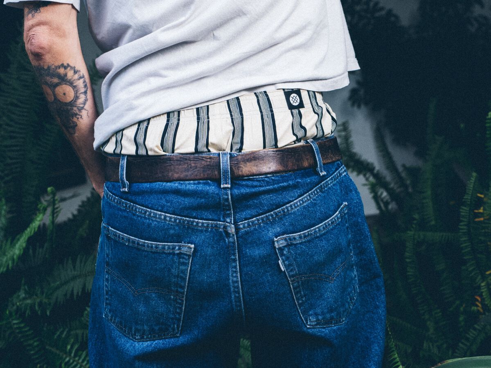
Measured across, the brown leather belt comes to 3.2 cm.
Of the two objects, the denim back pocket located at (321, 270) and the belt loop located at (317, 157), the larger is the denim back pocket.
